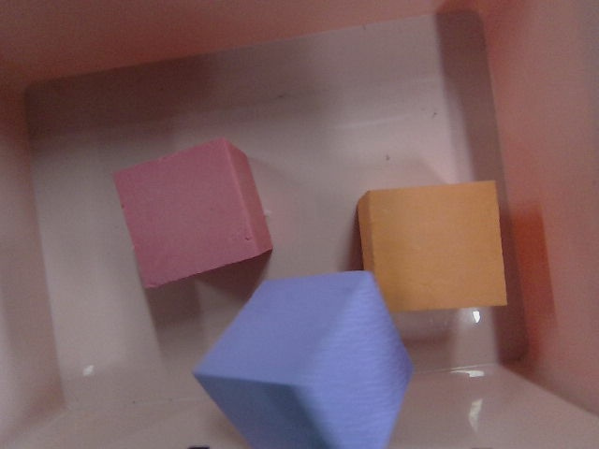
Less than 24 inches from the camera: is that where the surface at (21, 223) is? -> Yes.
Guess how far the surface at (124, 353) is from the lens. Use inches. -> Roughly 11.2 inches.
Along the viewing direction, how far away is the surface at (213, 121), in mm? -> Roughly 279 millimeters.
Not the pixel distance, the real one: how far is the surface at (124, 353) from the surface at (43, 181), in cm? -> Roughly 12.6 centimeters.
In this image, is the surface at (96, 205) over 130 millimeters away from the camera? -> Yes.
